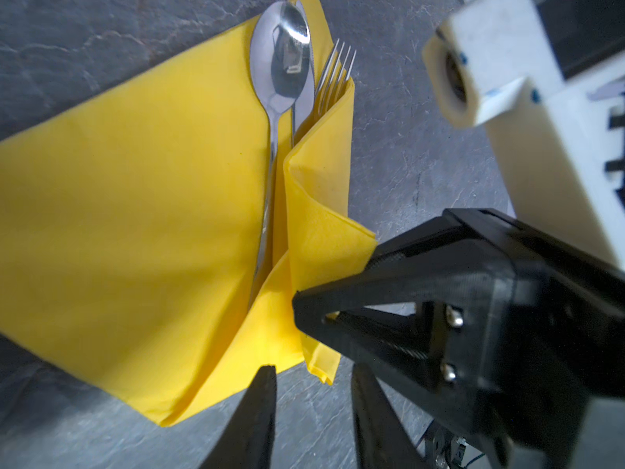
Question: How far is the spot at pixel column 66, row 366 from where the picture was taken?
Answer: 9.2cm

Question: If I'm looking through this camera, how far away is the spot at pixel column 33, row 287?
Answer: 8.5cm

Question: Work out how far the spot at pixel column 357, row 66 is from the camera's viewpoint.
Answer: 18.7cm

Question: Depth to the spot at pixel column 255, row 306, please.
Answer: 13.7cm

Question: Work out how far the spot at pixel column 394, row 191 is from the camera's viewpoint.
Answer: 23.0cm

Question: How far away does the spot at pixel column 397, row 197 sit from the point where this was shot?
Answer: 23.4cm

Question: How far is the spot at pixel column 104, row 110 from me, looking through this camera?
Answer: 9.5cm

